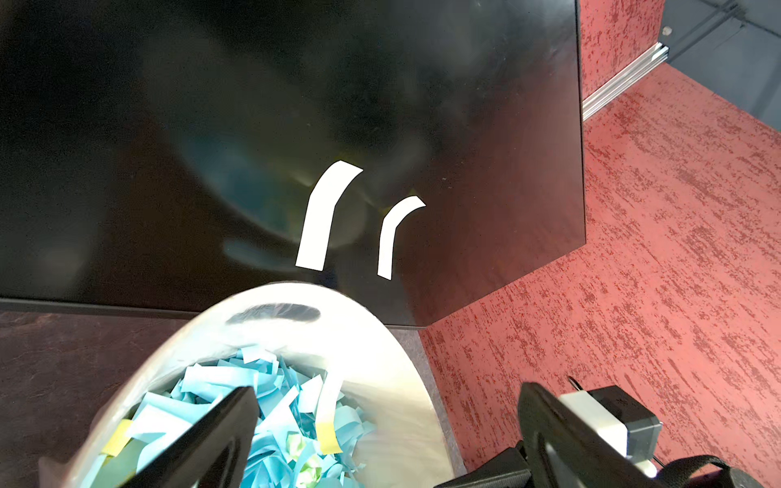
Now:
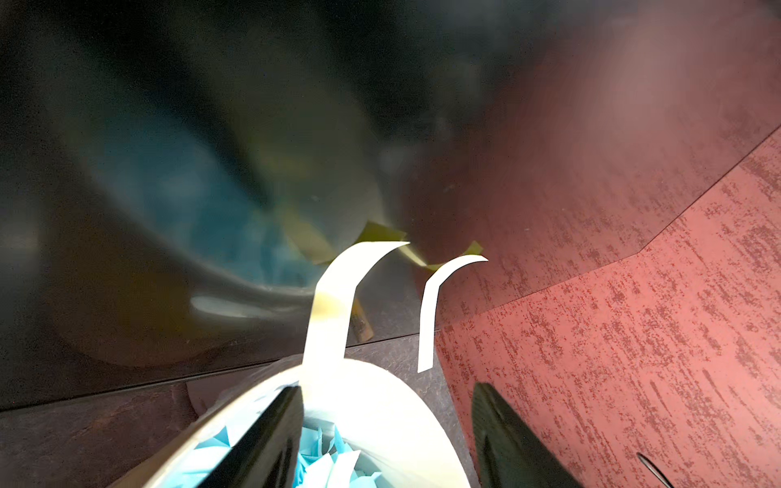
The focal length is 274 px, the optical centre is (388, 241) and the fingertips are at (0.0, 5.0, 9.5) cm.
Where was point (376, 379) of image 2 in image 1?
[350, 312]
